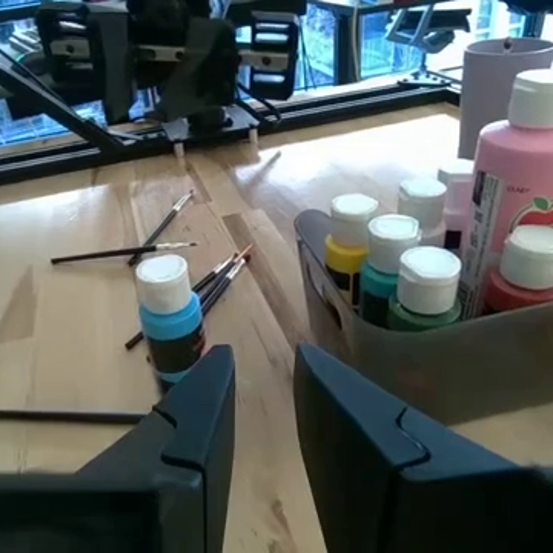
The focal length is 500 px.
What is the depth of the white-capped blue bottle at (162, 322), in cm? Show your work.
Actual span ≈ 3.3 cm
Endpoints: (141, 327), (202, 315)
Span in pixels = √((202 - 141)² + (327 - 315)²) = 62 px
Depth = focal length × actual span / span in pixels = 500 × 3.3 / 62 = 26.6 cm
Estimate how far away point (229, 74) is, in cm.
34.5
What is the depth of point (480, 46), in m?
0.48
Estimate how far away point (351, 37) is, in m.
2.44
